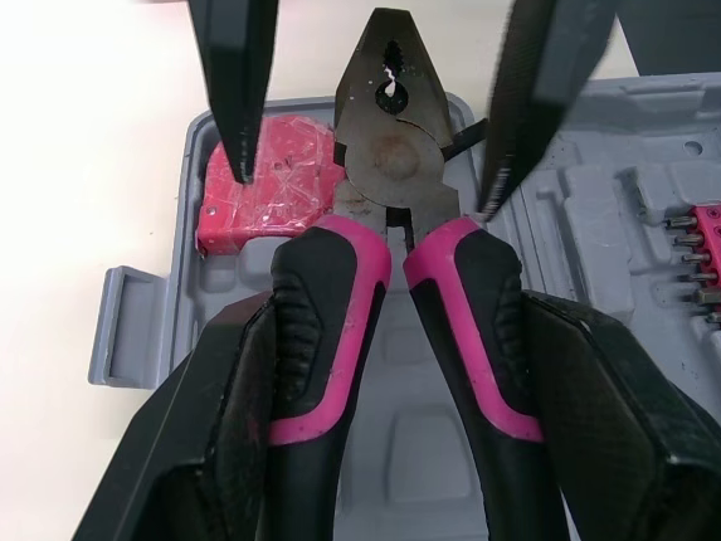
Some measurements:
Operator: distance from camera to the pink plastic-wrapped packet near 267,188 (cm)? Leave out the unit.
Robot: 19.1
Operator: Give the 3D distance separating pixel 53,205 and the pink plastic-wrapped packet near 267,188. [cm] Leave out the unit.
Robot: 10.7
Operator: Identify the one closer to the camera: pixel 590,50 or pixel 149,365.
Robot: pixel 590,50
